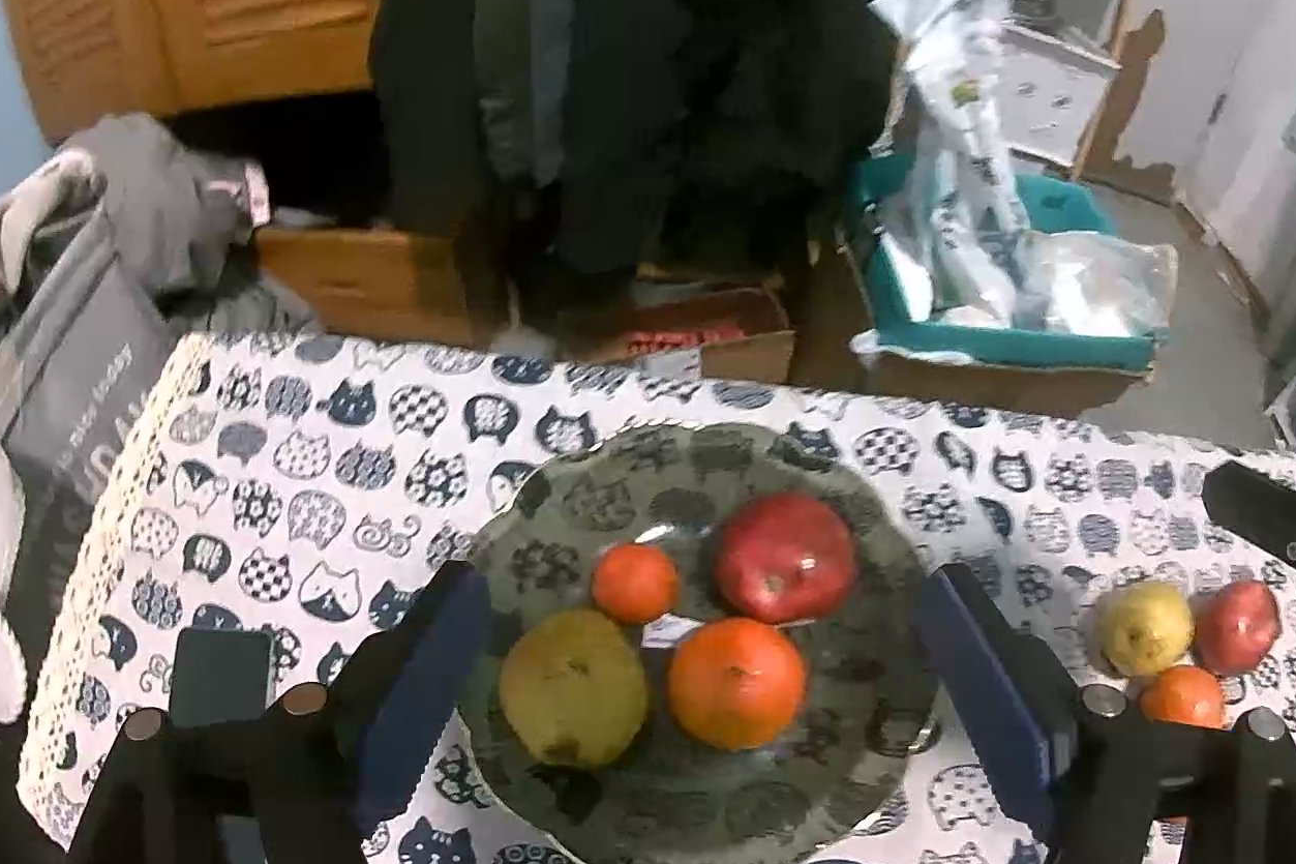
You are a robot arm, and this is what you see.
If this photo were flipped left to right, which half would the part of the teal crate at pixel (1054, 204) appear in, right or left? Return JSON.
Answer:
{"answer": "left"}
Mirror this picture across its vertical midline: is the teal crate at pixel (1054, 204) now left or right of centre? Return JSON.
Answer:
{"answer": "left"}
